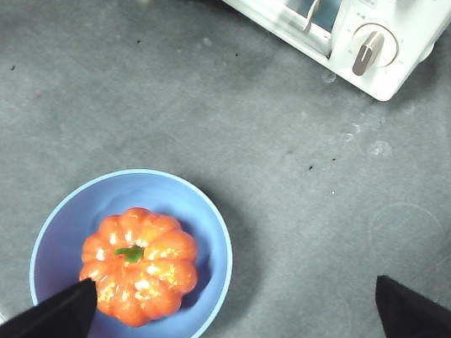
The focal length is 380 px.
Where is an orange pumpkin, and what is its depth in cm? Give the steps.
Position in the image: (140, 257)
Edges: (104, 312), (173, 218)
Size in the image = √((173 − 104)² + (312 − 218)²) = 117 px
True size ≈ 7.8 cm
Depth = focal length × true size ÷ size in the image = 380 × 7.8 ÷ 117 = 25.3 cm
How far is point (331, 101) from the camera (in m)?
0.367
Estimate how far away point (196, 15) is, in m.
0.396
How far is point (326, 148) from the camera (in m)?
0.351
